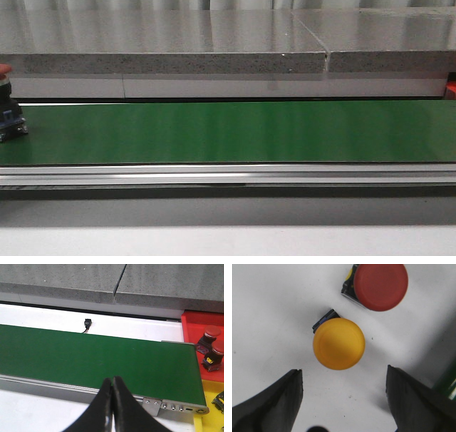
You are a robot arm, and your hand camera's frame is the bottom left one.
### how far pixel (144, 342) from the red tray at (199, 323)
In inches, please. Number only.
10.0

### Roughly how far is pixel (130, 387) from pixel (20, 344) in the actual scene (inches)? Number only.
11.3

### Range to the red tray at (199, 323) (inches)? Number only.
21.7

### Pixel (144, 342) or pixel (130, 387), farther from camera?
pixel (144, 342)

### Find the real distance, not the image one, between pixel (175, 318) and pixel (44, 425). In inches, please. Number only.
18.9

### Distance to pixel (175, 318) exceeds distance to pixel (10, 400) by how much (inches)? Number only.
6.8

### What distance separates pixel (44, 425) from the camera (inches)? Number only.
14.0

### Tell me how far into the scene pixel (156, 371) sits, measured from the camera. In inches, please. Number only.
14.0

